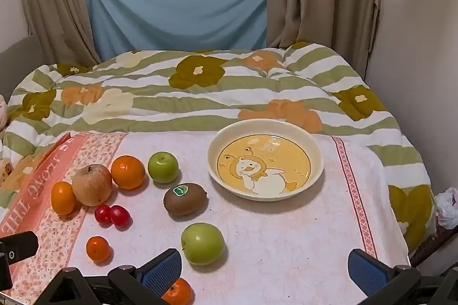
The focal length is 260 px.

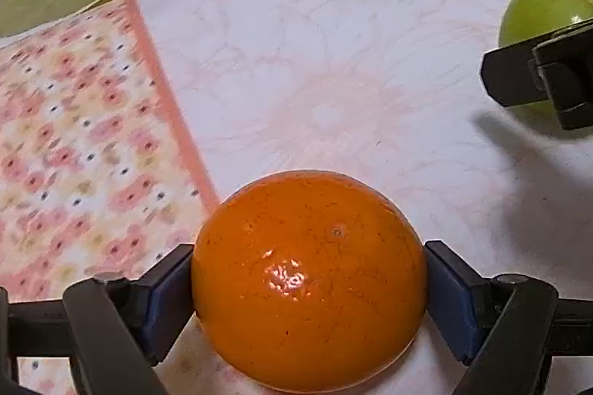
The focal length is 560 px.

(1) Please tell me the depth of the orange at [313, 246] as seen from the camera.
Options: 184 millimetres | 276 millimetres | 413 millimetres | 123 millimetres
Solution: 123 millimetres
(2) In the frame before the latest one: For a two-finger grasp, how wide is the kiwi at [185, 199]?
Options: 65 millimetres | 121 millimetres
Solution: 65 millimetres
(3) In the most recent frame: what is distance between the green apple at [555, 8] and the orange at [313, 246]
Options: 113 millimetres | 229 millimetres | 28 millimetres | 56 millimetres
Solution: 113 millimetres
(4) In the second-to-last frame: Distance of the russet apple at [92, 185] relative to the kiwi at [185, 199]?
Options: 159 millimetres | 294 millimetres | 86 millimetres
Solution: 159 millimetres
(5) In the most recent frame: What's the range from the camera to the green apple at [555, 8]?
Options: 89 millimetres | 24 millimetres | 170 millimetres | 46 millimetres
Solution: 170 millimetres
